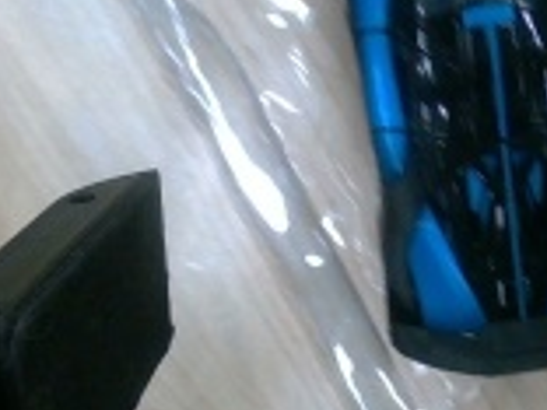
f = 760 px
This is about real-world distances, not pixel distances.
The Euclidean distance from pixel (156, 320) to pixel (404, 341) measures 11.2 cm.
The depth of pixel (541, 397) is 22.7 cm.
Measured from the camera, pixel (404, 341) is 19.7 cm away.
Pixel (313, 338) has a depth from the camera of 23.0 cm.
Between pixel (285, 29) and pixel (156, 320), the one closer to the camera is pixel (156, 320).
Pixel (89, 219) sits 8.5 cm from the camera.
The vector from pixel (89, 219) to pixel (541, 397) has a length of 18.4 cm.
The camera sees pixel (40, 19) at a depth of 21.5 cm.
